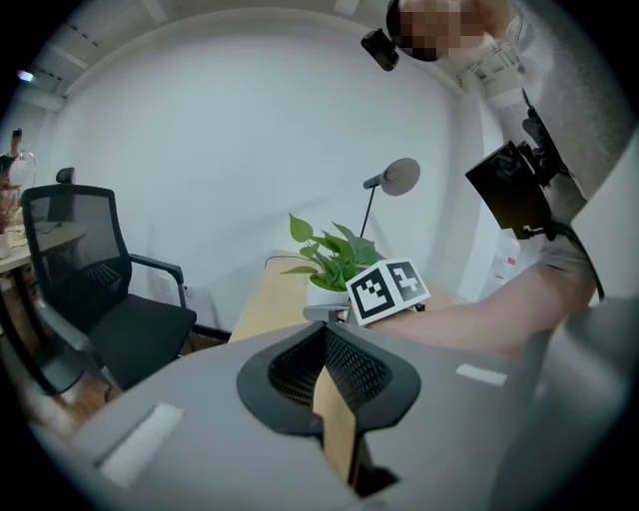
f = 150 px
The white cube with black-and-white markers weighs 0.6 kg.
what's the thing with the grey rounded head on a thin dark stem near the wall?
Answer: It's a lamp.
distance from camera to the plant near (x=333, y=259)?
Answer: 27.0 cm, roughly.
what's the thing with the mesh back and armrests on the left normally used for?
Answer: It's normally used for sitting on, usually at a desk.
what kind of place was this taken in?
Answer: indoors, looks like an office
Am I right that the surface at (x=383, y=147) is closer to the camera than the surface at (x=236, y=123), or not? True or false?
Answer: false
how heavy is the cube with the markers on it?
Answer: It weighs 0.6 kg.
